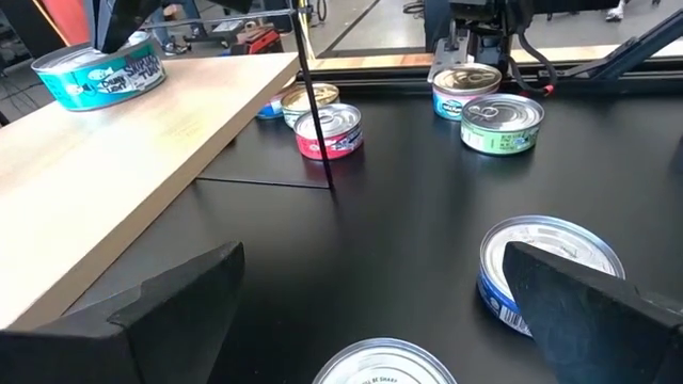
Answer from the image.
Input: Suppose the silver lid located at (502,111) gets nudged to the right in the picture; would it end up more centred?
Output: no
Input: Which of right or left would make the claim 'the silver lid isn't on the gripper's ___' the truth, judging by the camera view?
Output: left
